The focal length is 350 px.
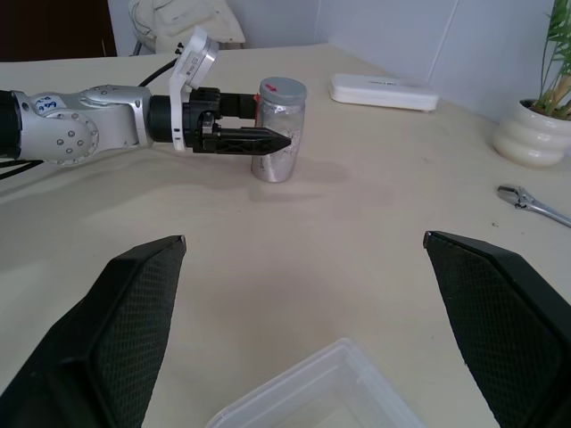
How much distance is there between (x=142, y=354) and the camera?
0.230 feet

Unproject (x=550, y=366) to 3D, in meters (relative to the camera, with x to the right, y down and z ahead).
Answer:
(0.043, 0.026, 0.057)

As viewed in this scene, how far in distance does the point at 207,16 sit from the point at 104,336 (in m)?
1.584

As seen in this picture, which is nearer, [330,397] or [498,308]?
[498,308]

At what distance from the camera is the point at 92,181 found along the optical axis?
15.39 inches

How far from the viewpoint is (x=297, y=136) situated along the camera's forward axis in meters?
0.402

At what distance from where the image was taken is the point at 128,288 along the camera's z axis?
6.7cm

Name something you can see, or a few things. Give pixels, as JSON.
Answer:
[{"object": "white case", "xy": [383, 91]}, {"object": "box", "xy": [311, 392]}]

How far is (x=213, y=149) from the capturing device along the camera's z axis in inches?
13.78

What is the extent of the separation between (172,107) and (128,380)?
0.300 metres

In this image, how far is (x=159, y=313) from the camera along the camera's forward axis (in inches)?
3.16

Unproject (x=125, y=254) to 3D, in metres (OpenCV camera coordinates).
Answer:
(-0.035, 0.010, 0.078)

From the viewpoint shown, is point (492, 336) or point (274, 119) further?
point (274, 119)

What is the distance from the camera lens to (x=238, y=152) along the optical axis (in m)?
0.356

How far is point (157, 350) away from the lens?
7.9cm

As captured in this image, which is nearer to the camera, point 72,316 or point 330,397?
point 72,316

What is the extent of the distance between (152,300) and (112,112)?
0.300 m

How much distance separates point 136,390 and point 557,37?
66.8 centimetres
